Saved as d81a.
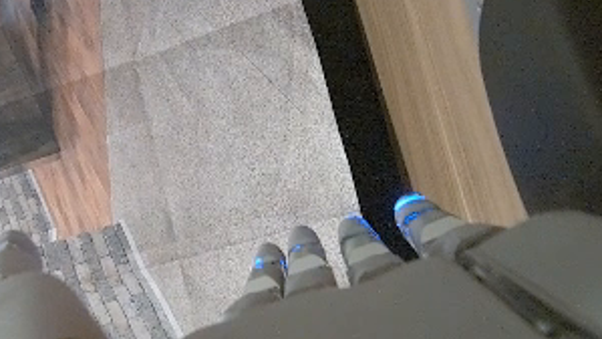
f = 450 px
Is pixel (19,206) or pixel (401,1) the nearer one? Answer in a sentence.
Comparing how far pixel (19,206) and pixel (401,1) are from the camera, the nearer is pixel (401,1).
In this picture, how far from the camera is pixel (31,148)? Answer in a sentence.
From the viewpoint of this photo, pixel (31,148) is 477 mm away.
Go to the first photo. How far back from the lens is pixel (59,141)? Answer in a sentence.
The depth of pixel (59,141) is 479 mm.
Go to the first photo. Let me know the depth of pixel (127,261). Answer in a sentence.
The estimated depth of pixel (127,261) from the camera is 467 mm.
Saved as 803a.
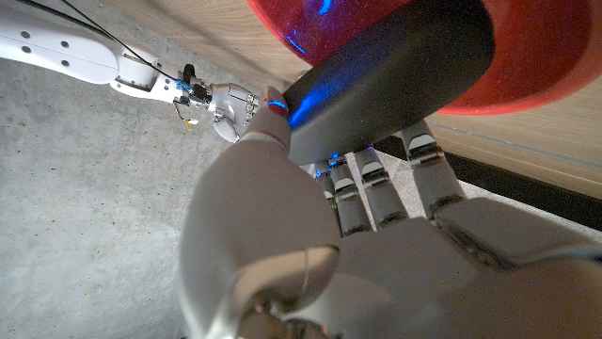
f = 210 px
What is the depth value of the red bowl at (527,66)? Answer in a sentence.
Seen from the camera, the red bowl at (527,66) lies at a depth of 103 mm.
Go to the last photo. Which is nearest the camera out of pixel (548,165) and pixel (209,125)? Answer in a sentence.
For pixel (548,165) versus pixel (209,125), closer to the camera is pixel (548,165).
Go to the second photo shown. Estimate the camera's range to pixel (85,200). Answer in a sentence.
Measured from the camera, pixel (85,200) is 773 mm away.
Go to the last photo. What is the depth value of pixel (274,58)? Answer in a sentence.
The camera sees pixel (274,58) at a depth of 424 mm.
